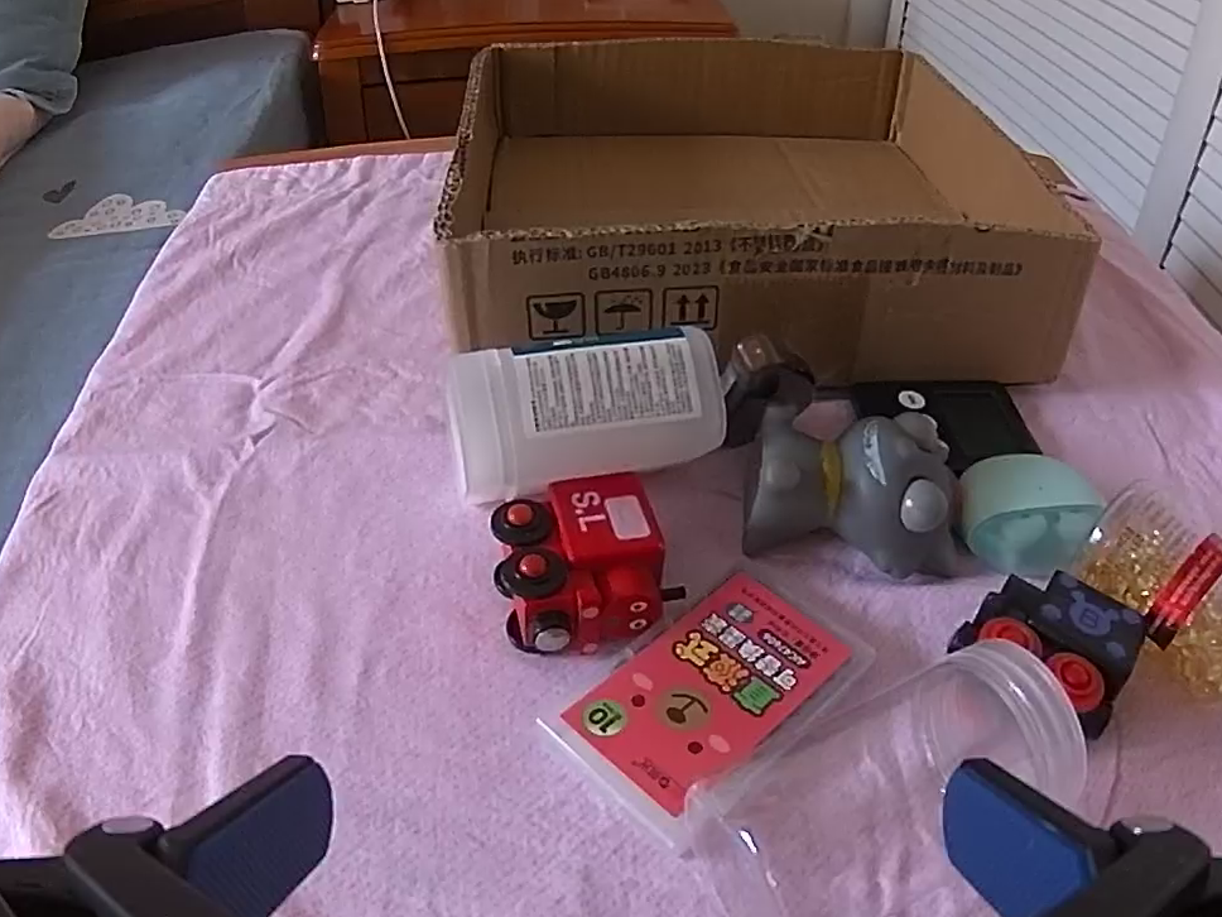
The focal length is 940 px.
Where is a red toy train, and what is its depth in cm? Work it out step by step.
Position in the image: (583, 552)
Edges: (501, 592), (662, 536)
Apparent span = sqrt((662 - 501)**2 + (592 - 536)**2) = 170 px
Actual span ~ 5.1 cm
Distance from the camera = focal length * actual span / apparent span = 940 * 5.1 / 170 = 28.2 cm
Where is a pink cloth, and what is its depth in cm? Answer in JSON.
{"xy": [246, 563], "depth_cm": 30.3}
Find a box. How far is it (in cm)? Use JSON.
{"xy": [905, 239], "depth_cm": 31.5}
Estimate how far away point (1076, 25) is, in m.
0.813
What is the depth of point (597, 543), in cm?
27.5
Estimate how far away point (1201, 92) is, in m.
0.605
